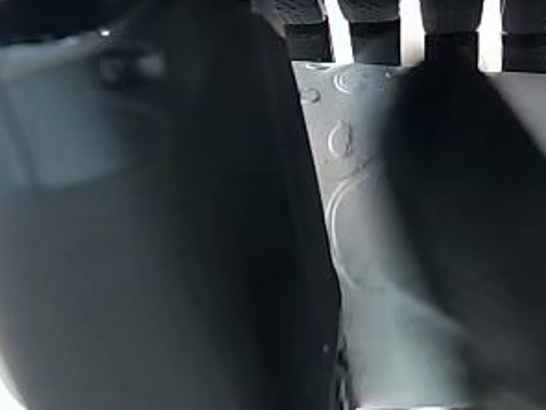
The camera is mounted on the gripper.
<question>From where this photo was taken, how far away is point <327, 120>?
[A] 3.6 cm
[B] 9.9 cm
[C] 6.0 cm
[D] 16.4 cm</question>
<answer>B</answer>
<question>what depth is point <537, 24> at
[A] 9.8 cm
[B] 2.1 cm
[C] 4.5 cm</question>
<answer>A</answer>
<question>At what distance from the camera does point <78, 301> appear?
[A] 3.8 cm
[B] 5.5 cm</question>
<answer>B</answer>
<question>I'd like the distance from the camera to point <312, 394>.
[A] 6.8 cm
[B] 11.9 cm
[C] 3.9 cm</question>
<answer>A</answer>
